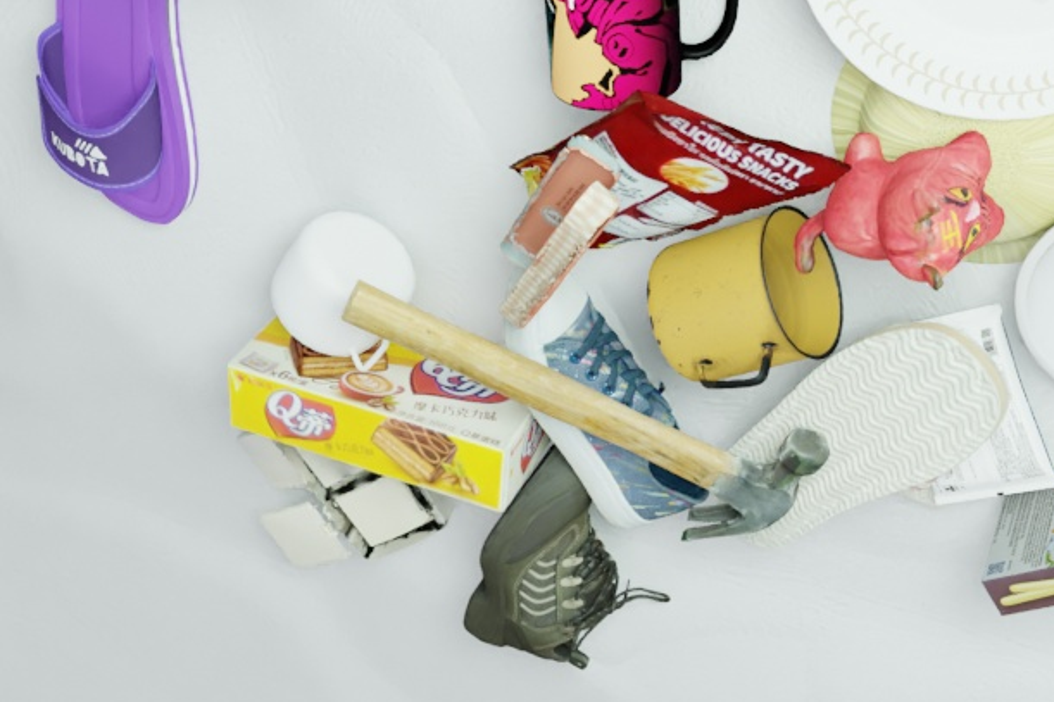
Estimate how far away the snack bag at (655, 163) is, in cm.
97.7
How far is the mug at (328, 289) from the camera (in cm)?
115.8
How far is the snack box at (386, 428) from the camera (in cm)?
120.3
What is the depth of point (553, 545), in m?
1.20
